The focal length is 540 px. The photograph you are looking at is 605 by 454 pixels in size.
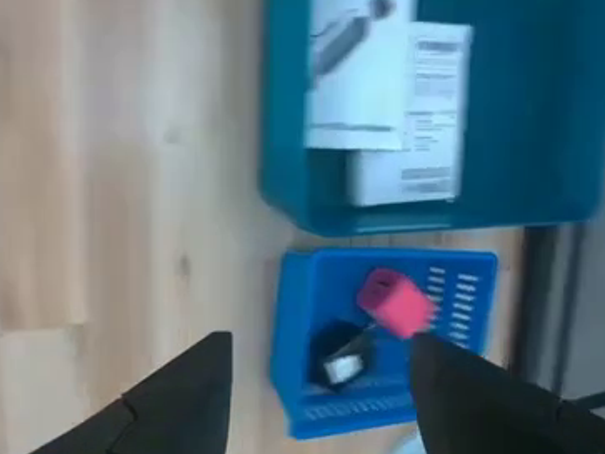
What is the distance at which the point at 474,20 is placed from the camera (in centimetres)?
40.7

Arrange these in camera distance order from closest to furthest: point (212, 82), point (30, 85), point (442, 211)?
point (30, 85) < point (212, 82) < point (442, 211)

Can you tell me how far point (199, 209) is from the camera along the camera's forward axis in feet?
1.048

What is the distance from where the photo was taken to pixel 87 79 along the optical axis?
0.912 ft

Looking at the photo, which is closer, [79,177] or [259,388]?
[79,177]

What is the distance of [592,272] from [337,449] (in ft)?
6.141

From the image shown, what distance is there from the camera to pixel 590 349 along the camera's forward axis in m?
2.048

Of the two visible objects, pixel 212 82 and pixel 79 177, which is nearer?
pixel 79 177

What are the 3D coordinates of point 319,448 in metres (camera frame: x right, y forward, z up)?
(0.012, 0.391, -0.162)

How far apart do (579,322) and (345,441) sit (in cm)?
185.2

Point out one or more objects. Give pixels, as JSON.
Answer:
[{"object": "small blue basket", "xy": [304, 406]}]

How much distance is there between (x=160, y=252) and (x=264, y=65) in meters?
0.126

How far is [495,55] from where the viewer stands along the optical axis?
42.3 cm

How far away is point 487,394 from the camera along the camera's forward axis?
7.7cm

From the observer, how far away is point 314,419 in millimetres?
324

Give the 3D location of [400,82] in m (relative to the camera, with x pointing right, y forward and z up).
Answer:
(0.058, 0.335, 0.086)

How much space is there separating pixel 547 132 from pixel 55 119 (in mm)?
353

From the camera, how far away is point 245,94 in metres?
0.325
